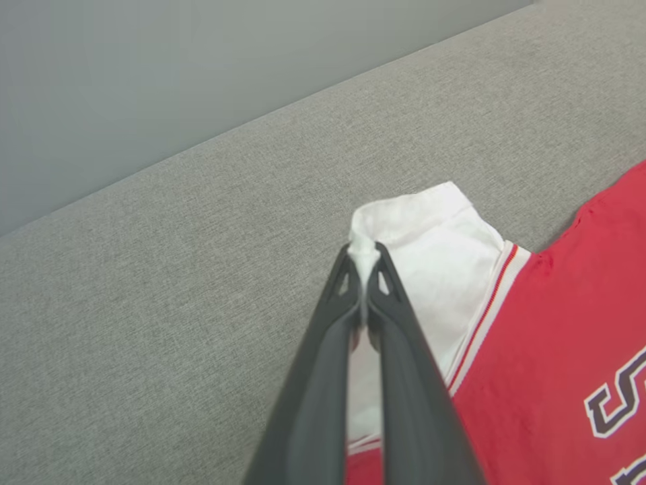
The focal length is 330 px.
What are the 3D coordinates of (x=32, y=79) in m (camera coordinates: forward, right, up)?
(0.368, -0.321, 0.180)

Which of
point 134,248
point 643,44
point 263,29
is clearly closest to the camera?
point 134,248

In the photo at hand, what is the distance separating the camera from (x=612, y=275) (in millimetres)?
200

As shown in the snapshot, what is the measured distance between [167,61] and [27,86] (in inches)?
5.93

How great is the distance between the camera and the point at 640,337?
0.602ft

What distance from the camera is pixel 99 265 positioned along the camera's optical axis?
241mm

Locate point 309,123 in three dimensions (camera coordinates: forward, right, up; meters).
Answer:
(0.292, -0.011, 0.106)

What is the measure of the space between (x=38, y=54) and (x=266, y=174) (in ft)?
1.012

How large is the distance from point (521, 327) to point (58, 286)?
30.8 cm

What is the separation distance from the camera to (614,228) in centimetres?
21.1

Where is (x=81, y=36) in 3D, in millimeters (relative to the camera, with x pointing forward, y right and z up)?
(354, -259, 221)

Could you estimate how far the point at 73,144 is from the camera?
0.451m

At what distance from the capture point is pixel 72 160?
1.544 ft

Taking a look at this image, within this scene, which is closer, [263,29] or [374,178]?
[374,178]

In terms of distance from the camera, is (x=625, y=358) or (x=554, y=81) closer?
(x=625, y=358)

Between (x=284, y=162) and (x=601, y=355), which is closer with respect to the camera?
(x=601, y=355)

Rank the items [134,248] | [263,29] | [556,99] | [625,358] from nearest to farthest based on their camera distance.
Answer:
[625,358]
[134,248]
[556,99]
[263,29]

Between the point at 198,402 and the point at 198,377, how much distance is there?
13 millimetres

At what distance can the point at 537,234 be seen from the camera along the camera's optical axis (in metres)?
0.217

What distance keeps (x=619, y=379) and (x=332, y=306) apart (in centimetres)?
20.6

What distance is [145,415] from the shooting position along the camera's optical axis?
0.632ft

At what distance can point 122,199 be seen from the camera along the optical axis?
0.900 ft

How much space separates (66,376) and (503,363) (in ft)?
0.856
